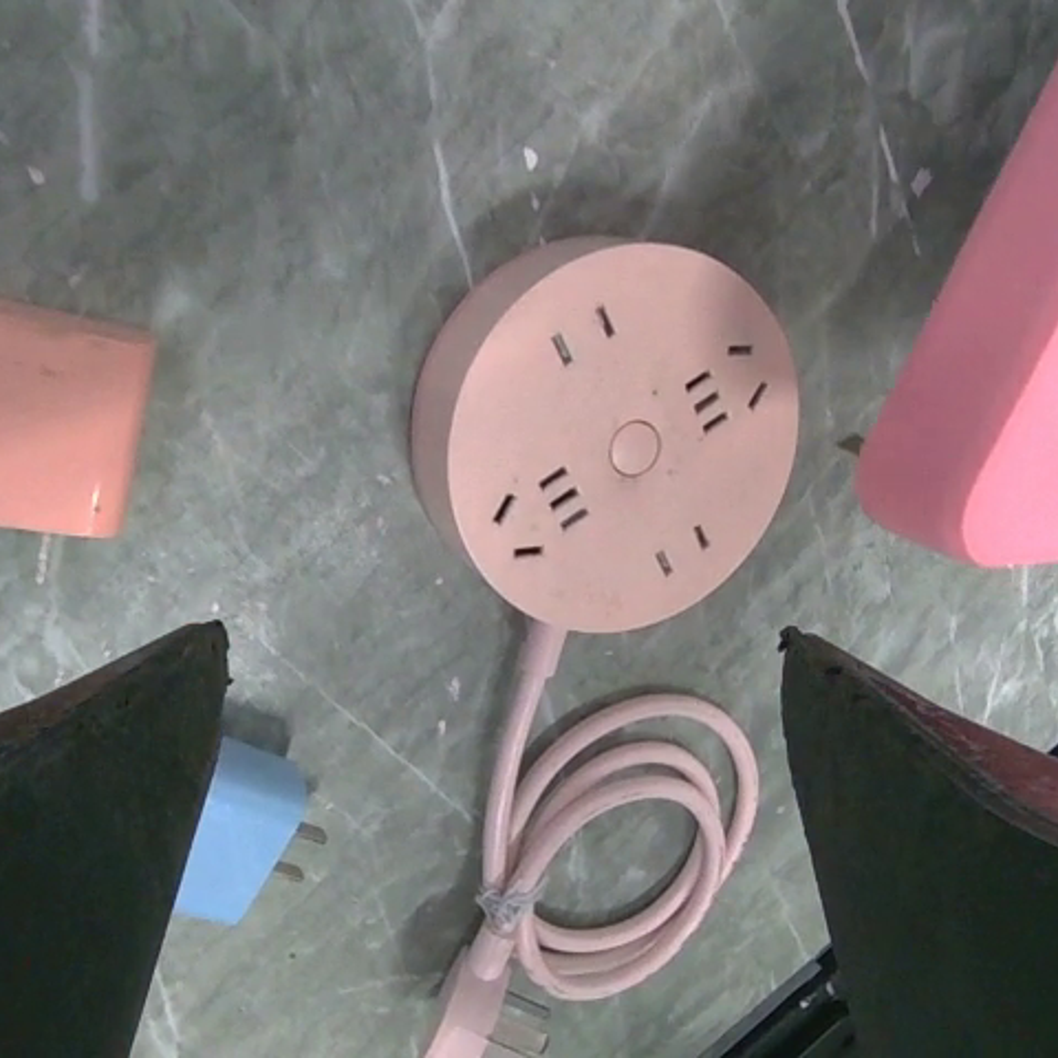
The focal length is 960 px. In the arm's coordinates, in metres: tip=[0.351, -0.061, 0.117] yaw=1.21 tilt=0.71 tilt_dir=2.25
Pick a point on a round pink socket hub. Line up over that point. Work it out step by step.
Round pink socket hub: pixel (602, 402)
Spot straight below the gripper: (350, 488)
Error right in the picture ≈ 0.056 m
Error up in the picture ≈ 0.024 m
Picture right, in the arm's axes = (cos(yaw), sin(yaw)) = (cos(1.21), sin(1.21)) = (0.353, 0.936)
Picture up, in the arm's axes = (-sin(yaw), cos(yaw)) = (-0.936, 0.353)
Move = error right × picture right + error up × picture up = 0.056 × (0.353, 0.936) + 0.024 × (-0.936, 0.353) = (-0.003, 0.061) m
Goal = tip + move = (0.351, -0.061) + (-0.003, 0.061) = (0.348, 0.000) m
Distance to move = √((-0.003)² + 0.061²) = 0.061 m
Already lined up (within 0.02 m)? 0.061 ≥ 0.02, so no
